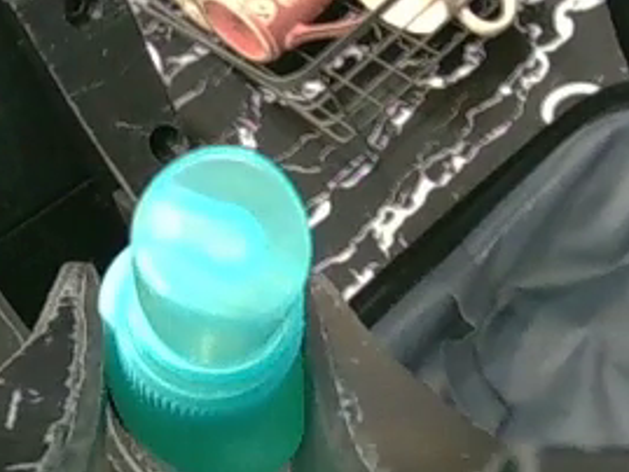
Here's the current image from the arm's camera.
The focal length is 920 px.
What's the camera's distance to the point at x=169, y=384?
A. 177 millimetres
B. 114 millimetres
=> B. 114 millimetres
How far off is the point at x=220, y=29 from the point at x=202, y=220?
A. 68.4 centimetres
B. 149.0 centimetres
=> A. 68.4 centimetres
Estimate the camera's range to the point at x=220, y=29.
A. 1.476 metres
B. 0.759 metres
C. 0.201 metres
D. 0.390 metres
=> B. 0.759 metres
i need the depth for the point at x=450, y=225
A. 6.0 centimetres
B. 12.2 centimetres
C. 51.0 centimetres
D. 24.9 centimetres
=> C. 51.0 centimetres
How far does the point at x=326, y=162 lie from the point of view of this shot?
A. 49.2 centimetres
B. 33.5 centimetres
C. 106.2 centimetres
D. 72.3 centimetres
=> D. 72.3 centimetres
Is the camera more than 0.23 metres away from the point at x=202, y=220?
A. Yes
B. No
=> B. No
